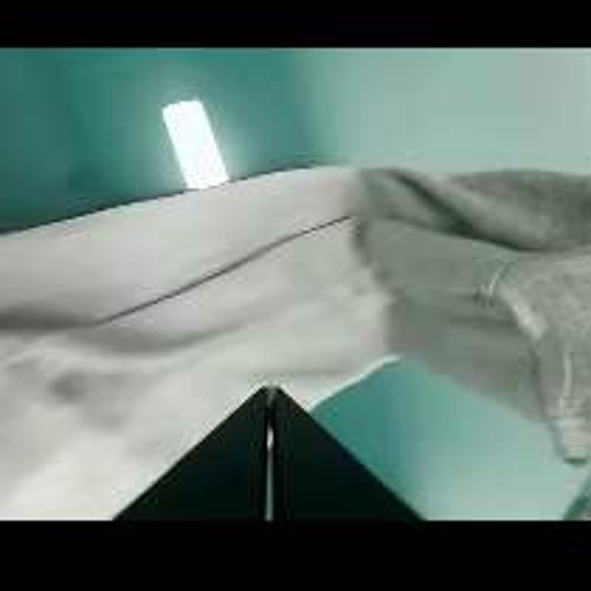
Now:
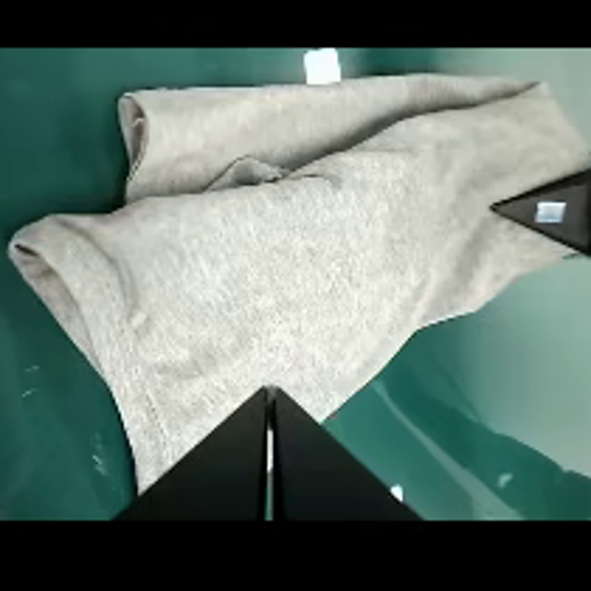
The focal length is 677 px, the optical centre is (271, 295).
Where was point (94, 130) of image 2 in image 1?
out of view
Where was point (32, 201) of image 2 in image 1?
out of view
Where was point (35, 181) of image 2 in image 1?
out of view
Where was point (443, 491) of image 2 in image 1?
out of view
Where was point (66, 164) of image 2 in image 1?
out of view
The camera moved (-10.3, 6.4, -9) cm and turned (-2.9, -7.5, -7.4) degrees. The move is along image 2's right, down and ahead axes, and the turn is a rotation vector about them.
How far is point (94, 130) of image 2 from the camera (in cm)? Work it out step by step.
Match in image 1: out of view, so can't triangulate
Estimated depth ≈ 30.9 cm
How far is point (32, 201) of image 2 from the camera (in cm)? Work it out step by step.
Match in image 1: out of view, so can't triangulate
Estimated depth ≈ 29.8 cm
